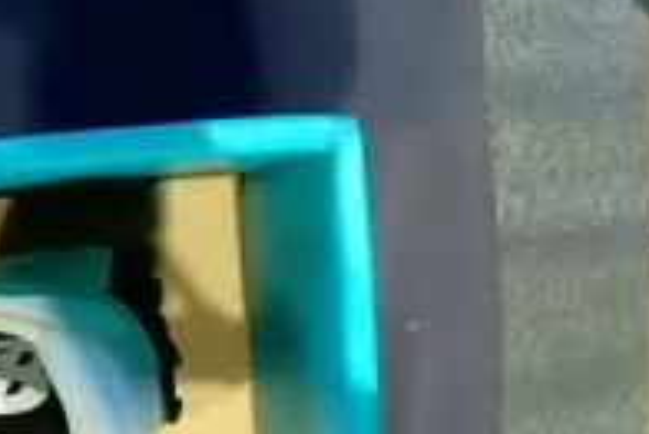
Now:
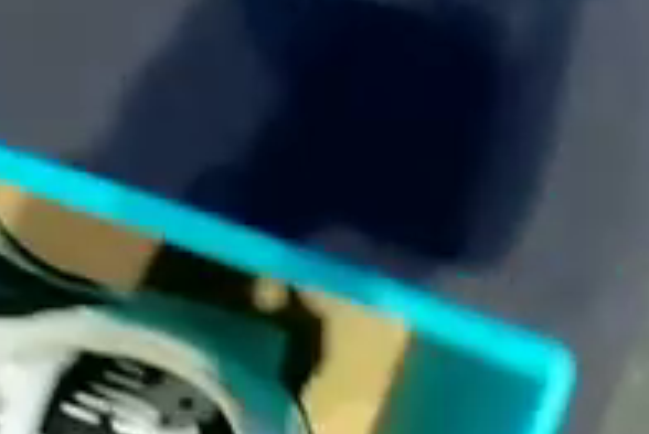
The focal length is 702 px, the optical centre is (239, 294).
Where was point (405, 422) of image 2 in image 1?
[267, 280]
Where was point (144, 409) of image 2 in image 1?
out of view
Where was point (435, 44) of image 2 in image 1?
out of view
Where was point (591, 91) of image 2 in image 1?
out of view
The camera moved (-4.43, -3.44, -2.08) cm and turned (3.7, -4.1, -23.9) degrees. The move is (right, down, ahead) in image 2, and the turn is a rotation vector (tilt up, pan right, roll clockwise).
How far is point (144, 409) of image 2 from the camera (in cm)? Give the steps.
Same point in image 1: out of view, so can't triangulate
Depth by eye ≈ 28.2 cm
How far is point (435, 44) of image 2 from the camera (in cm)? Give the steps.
Same point in image 1: out of view, so can't triangulate
Depth by eye ≈ 31.7 cm
